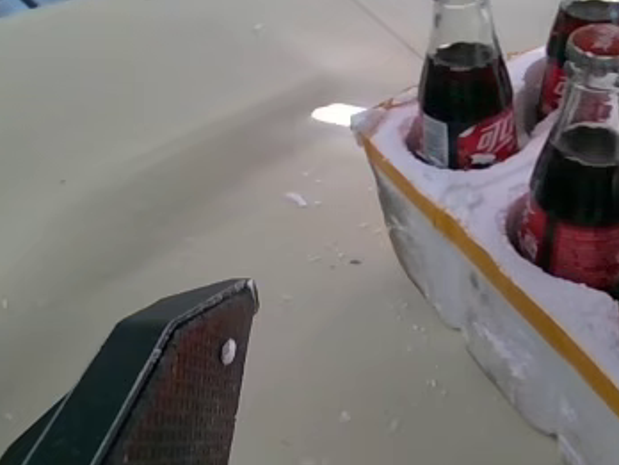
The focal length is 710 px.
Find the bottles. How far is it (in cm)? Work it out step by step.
Pixel: (586, 175)
Edge pixels: (573, 33), (577, 282)
Apparent span = sqrt((577 - 573)**2 + (282 - 33)**2) = 249 px
Real span ~ 9.6 cm
Depth = focal length * real span / apparent span = 710 * 9.6 / 249 = 27.4 cm
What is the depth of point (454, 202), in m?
0.315
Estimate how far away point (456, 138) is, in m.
0.336
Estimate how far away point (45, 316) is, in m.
0.435
